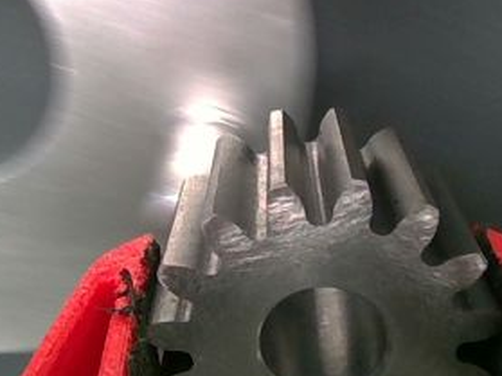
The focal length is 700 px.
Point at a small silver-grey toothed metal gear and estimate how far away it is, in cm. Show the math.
Pixel: (321, 373)
Opposite edges: (161, 268), (497, 322)
Apparent size = sqrt((497 - 161)**2 + (322 - 268)**2) = 340 px
Real size ~ 3.9 cm
Distance from the camera = focal length * real size / apparent size = 700 * 3.9 / 340 = 8.0 cm
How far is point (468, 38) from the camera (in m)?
0.127
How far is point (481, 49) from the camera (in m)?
0.128
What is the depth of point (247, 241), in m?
0.077
